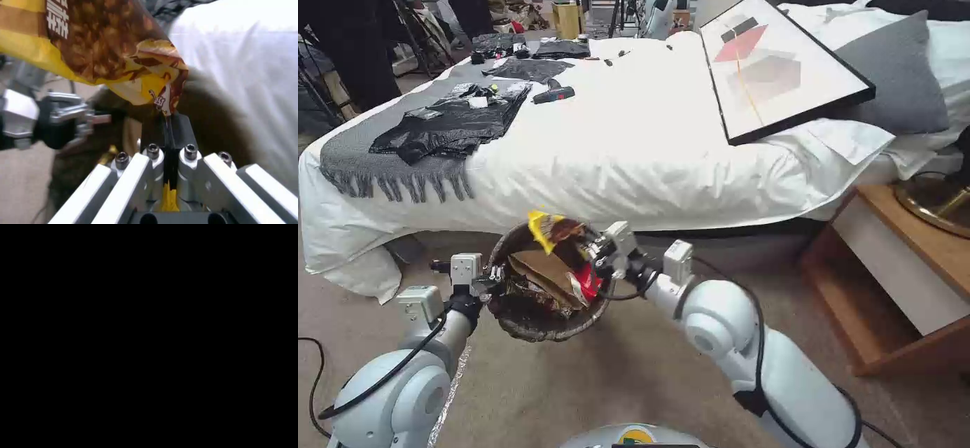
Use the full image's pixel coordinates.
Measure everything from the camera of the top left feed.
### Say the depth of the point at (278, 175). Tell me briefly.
12.0 inches, roughly.

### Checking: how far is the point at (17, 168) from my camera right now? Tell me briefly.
It's about 35.7 inches away.

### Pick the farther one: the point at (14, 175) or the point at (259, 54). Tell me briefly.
The farther one is the point at (14, 175).

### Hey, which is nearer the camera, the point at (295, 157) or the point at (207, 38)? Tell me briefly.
The point at (295, 157), I think.

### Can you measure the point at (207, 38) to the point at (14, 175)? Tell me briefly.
I get 44.5 inches.

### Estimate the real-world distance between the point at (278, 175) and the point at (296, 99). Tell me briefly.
About 5.0 inches, straight-line.

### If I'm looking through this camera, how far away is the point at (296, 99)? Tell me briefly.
Maybe 10.1 inches.

